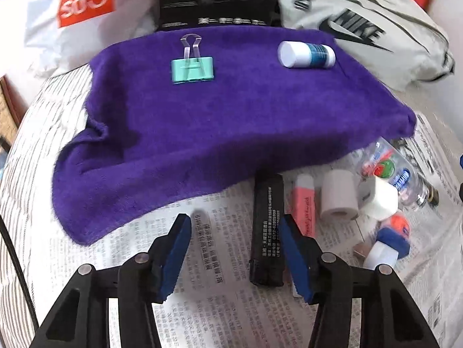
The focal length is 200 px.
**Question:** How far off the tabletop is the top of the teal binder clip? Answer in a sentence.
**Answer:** Its top is 42 millimeters up.

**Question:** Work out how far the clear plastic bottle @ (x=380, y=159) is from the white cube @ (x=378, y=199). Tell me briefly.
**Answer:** Roughly 41 millimeters.

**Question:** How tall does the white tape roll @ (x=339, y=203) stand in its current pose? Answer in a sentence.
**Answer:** It's 27 millimeters tall.

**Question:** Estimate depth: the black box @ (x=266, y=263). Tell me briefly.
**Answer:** Looks like 111 millimeters.

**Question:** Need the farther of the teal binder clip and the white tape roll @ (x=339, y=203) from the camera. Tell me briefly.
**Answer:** the teal binder clip

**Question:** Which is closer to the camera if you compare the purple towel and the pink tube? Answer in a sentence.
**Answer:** I'd say the pink tube.

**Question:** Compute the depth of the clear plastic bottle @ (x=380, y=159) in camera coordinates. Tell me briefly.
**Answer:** 145 millimeters or so.

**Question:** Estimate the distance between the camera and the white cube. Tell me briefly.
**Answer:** 126 millimeters from the camera.

